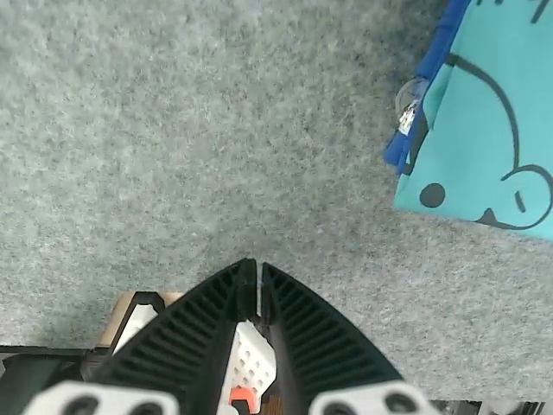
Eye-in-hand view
By my estimate, the point at 339,38 is 16.8cm from the camera.
Between the point at 206,329 and the point at 3,152, the lens is nearest to the point at 206,329.
Comparing the point at 418,375 with the point at 293,303, the object at greater depth is the point at 418,375.
Straight-line distance, the point at 416,114 to the point at 339,38: 4.7cm.
Between the point at 417,237 and the point at 416,114, the one that lies farther from the camera is the point at 417,237.
